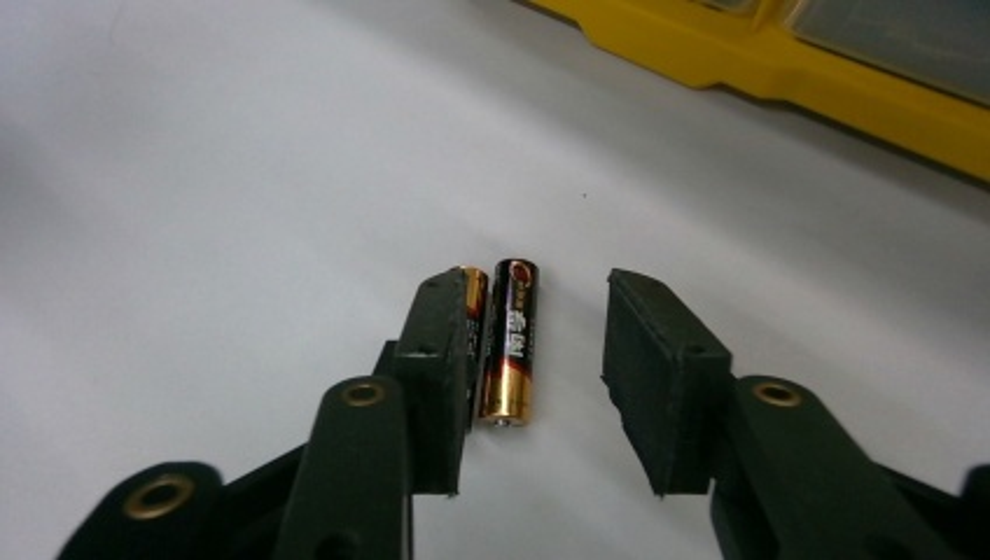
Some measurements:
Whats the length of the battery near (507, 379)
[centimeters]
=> 5
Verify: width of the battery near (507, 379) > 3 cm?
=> No.
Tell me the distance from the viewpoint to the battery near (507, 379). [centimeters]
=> 14
